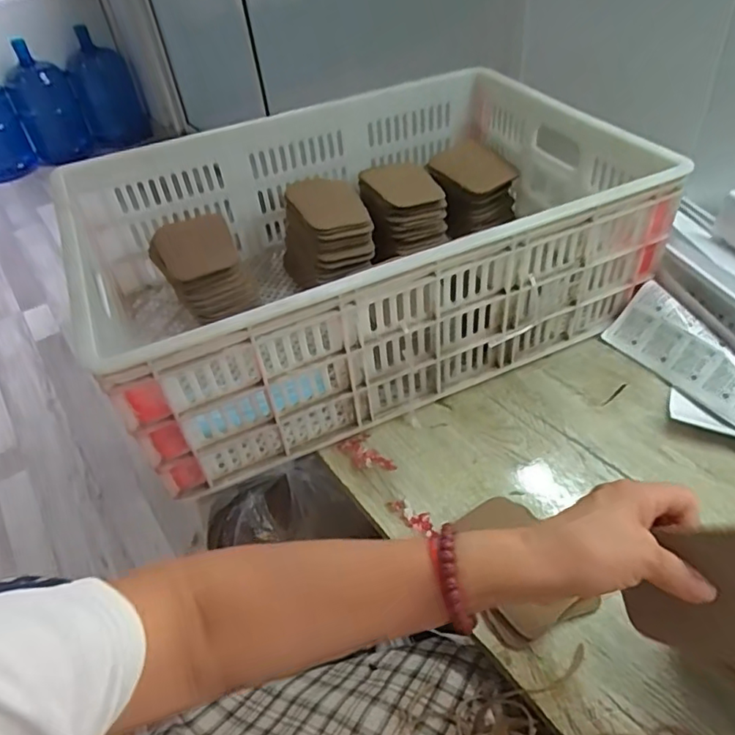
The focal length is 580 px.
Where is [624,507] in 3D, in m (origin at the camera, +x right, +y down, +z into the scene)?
(0.144, 0.079, 0.316)

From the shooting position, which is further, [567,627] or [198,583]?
[567,627]

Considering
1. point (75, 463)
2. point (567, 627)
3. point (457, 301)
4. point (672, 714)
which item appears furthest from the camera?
point (75, 463)

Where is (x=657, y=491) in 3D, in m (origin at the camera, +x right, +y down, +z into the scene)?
(0.174, 0.075, 0.338)

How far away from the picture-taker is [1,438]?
5.378 feet

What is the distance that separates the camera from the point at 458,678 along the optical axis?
446mm

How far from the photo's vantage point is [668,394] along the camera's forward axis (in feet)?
2.001

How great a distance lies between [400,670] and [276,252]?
0.647 m

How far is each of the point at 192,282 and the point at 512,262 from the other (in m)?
0.383

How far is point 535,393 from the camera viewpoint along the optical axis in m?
0.633

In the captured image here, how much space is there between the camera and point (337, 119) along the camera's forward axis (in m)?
0.836

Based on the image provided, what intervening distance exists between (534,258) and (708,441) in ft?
0.819

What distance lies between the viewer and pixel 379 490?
55.6 centimetres

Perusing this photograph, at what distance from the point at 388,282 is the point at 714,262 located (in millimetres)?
427

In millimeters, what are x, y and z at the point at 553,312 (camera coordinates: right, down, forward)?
(204, -60, 630)

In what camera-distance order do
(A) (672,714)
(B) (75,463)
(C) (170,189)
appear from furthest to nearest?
(B) (75,463) > (C) (170,189) > (A) (672,714)

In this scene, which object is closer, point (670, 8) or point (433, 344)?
point (433, 344)

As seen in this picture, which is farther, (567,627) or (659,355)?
(659,355)

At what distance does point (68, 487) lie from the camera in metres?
1.507

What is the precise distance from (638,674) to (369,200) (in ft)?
2.077

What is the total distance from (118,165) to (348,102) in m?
0.321

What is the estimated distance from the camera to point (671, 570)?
31.1 cm

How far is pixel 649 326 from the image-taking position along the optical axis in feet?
2.156
